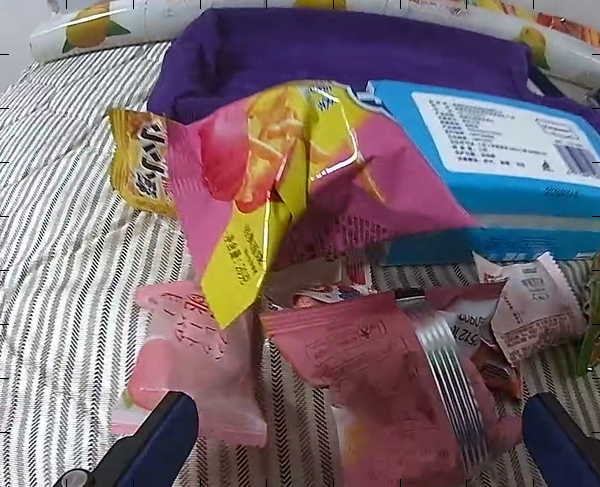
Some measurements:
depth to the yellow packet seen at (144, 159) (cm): 17.2
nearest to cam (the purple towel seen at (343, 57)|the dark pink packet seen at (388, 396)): dark pink packet
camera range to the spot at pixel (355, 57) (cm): 34.6
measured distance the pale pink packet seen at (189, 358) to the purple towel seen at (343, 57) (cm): 31.6
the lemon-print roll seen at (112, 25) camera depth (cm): 33.8
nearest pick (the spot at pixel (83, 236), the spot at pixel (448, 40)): spot at pixel (83, 236)
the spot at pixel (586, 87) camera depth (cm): 40.5
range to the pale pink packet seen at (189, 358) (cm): 12.5
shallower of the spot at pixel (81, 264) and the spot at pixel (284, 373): spot at pixel (284, 373)
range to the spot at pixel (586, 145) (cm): 18.3
